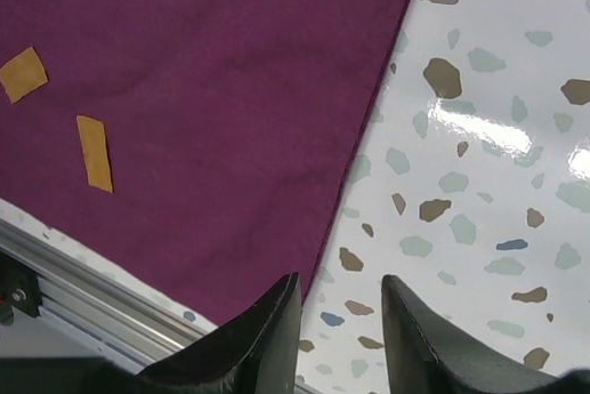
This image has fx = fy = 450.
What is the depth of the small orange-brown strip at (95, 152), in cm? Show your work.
Real size ≈ 5.6 cm
Edge pixels: (89, 118), (102, 189)
Size in pixels = √((102 − 89)² + (189 − 118)²) = 72 px
Distance from the camera = focal length × real size / size in pixels = 450 × 5.6 / 72 = 35.0 cm
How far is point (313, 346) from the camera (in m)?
0.348
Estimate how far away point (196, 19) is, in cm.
24.6
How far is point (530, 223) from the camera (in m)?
0.231
